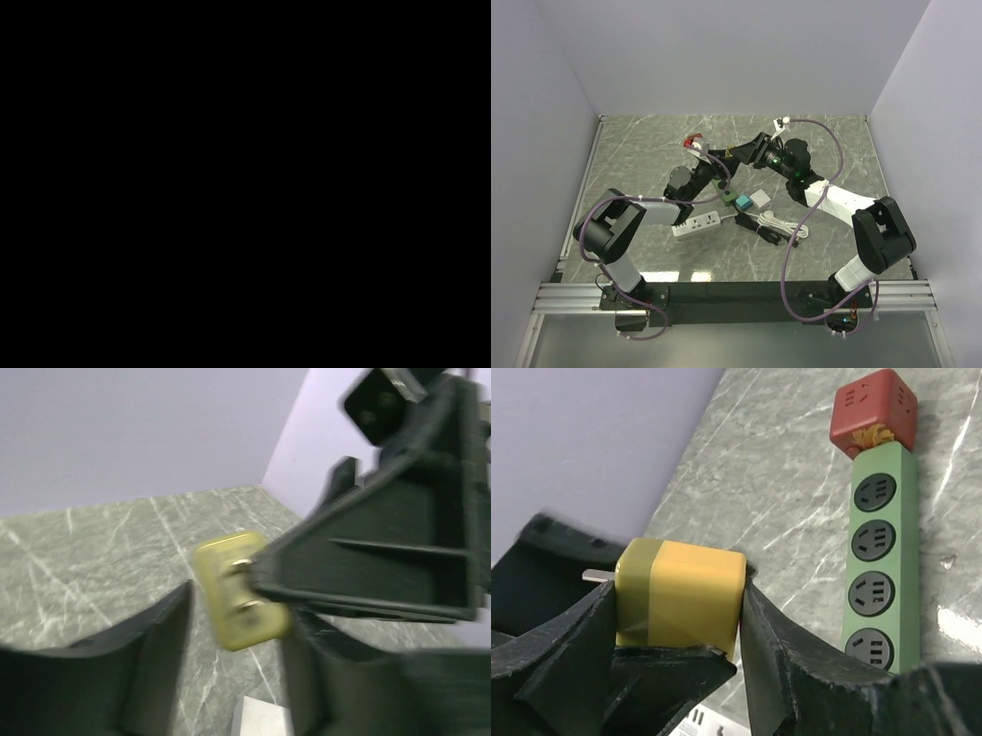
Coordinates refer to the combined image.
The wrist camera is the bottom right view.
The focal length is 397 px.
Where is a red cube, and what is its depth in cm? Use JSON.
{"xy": [873, 409], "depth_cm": 33.0}
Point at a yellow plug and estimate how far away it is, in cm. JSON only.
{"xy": [679, 600], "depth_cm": 13.3}
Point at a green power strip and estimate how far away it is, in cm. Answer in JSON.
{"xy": [877, 571], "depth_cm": 30.2}
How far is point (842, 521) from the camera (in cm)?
38.6
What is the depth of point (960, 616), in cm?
27.5
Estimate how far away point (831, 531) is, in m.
0.390
